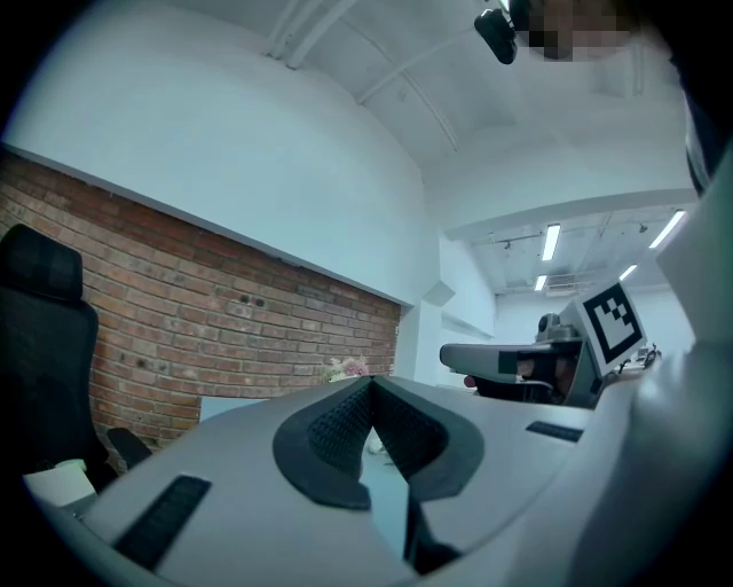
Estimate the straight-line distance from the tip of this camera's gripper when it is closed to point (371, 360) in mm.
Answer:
1160

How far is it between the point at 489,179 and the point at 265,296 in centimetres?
198.9

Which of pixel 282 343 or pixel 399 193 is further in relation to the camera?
pixel 399 193

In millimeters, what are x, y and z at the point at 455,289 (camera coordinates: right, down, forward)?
(796, -7, 1513)

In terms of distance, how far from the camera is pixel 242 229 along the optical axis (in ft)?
1.847

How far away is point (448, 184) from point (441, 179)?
0.135 meters

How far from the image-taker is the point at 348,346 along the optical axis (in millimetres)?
1049

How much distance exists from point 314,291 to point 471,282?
283.3 cm

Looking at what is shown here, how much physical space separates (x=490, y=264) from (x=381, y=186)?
3.653 metres

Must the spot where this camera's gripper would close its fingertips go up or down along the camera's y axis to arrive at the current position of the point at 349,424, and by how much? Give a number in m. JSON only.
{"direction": "down", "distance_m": 0.019}

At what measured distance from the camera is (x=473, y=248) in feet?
10.340

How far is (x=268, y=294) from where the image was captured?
2.448 ft

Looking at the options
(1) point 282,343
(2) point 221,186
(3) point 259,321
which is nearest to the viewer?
(2) point 221,186

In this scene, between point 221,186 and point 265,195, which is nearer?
point 221,186

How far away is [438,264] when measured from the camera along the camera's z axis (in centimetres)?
133.8

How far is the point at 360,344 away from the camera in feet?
3.678

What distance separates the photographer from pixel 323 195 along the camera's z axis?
0.848 meters

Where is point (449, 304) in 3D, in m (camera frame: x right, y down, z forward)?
(0.936, 0.166, 1.917)

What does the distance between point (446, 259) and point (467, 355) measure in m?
1.455

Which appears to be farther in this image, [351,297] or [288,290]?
[351,297]

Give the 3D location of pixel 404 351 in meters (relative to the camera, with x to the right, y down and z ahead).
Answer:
(0.282, 0.489, 1.324)

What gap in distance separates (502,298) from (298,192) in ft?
20.557

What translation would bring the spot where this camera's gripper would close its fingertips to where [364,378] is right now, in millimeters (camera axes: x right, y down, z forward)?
(-11, 4, -5)

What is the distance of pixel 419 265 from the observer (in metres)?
1.449

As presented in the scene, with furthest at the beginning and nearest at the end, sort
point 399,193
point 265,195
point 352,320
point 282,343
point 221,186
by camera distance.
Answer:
point 399,193 → point 352,320 → point 282,343 → point 265,195 → point 221,186

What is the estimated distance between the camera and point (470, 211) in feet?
4.380

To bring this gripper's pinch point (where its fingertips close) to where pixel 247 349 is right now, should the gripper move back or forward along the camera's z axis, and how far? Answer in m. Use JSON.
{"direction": "forward", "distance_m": 0.541}
